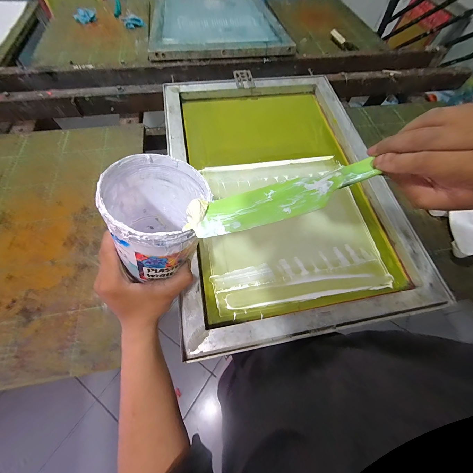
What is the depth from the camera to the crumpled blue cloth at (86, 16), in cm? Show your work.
Edge pixels: (73, 16), (96, 16)
True size across the view ≈ 9.3 cm
Size in the image = 96 - 73 = 23 px
Focal length ≈ 210 px
Depth = focal length * true size / size in the image = 210 * 9.3 / 23 = 84.9 cm
